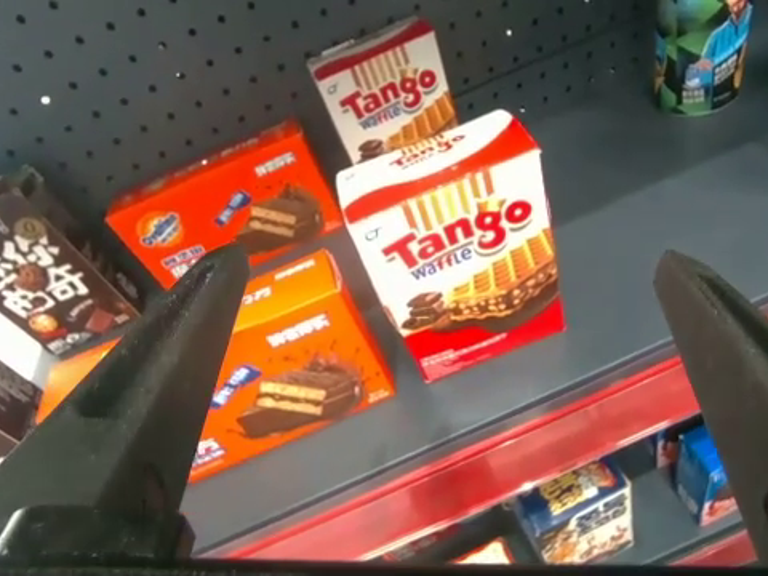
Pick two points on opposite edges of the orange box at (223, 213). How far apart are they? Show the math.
Physical span ≈ 17.2 cm
Edge pixels: (136, 253), (319, 171)
Span in the image = √((319 − 136)² + (253 − 171)²) = 201 px
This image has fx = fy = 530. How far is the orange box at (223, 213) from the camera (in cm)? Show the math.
Depth = focal length × physical span / span in the image = 530 × 17.2 / 201 = 45.4 cm
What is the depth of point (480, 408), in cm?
31.6
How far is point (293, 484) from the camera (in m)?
0.318
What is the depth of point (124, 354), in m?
0.086
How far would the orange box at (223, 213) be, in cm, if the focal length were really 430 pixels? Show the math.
Depth = focal length × physical span / span in the image = 430 × 17.2 / 201 = 36.8 cm
